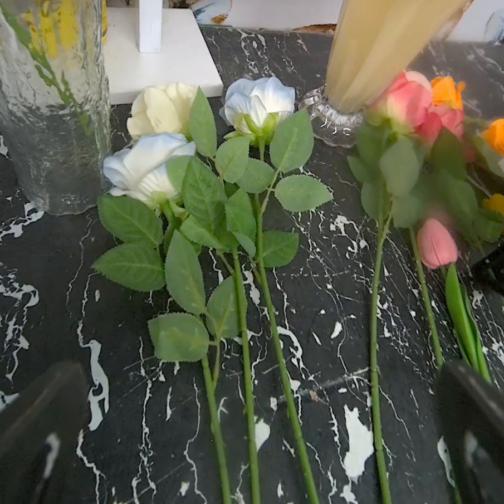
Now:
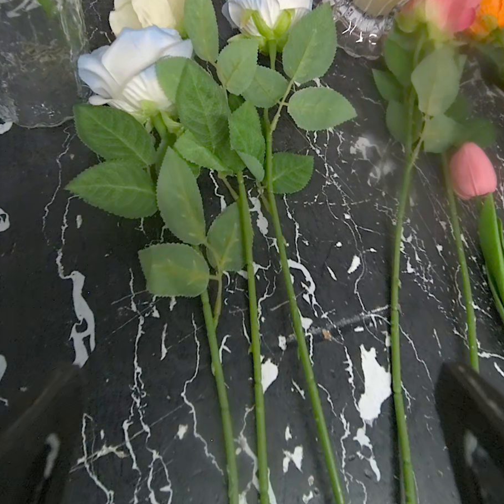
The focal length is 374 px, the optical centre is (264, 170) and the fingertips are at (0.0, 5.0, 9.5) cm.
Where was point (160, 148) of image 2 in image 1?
[168, 230]
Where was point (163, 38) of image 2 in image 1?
[172, 141]
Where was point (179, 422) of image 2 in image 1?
[181, 479]
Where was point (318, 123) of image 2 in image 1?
[301, 205]
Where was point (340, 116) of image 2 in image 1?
[319, 198]
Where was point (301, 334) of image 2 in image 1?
[290, 395]
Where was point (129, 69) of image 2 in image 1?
[144, 167]
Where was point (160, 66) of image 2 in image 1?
[169, 164]
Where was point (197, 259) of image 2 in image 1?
[199, 327]
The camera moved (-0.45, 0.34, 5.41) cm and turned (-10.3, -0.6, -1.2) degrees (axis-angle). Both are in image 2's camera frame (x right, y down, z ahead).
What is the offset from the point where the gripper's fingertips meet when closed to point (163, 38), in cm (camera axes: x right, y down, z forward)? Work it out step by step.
In image 1: (172, 141)
Lens distortion: small, but non-square pixels can throw off triangulation
Depth ≈ 25.3 cm
Right of the camera ≈ -6.8 cm
Down from the camera ≈ -8.4 cm
Offset = (right, down, depth) − fingertips = (-6.8, -8.4, 25.3) − (0.0, 5.0, 9.5) = (-6.8, -13.4, 15.8) cm
Would closing now pinch that exact spot? no
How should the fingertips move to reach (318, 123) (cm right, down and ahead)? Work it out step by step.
In image 1: (301, 205)
Lens distortion: small, but non-square pixels can throw off triangulation
Depth ≈ 30.3 cm
Right of the camera ≈ 4.4 cm
Down from the camera ≈ -3.6 cm
Offset = (right, down, depth) − fingertips = (4.4, -3.6, 30.3) − (0.0, 5.0, 9.5) = (4.4, -8.6, 20.8) cm
Would closing now pinch that exact spot? no
